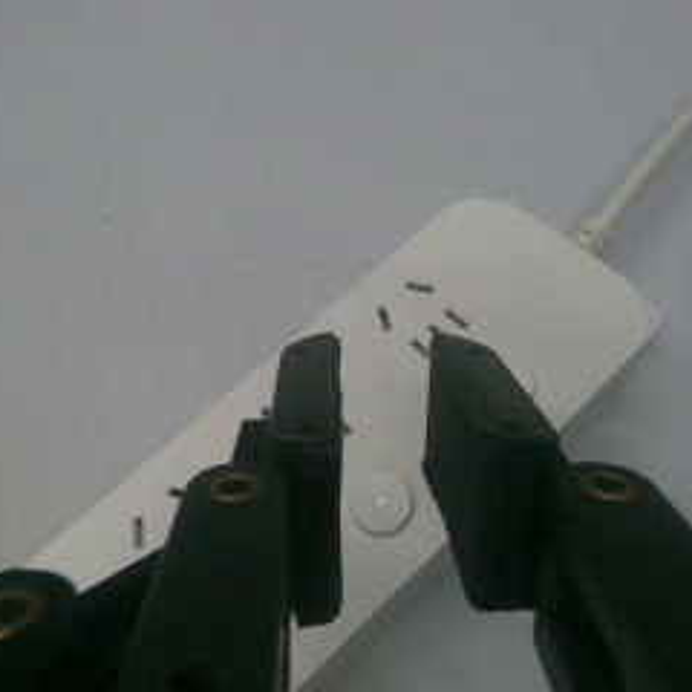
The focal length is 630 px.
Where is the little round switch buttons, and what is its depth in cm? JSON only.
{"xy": [382, 506], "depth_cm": 14.7}
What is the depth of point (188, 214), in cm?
24.0
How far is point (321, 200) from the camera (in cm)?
23.3
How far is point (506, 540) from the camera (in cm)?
7.6
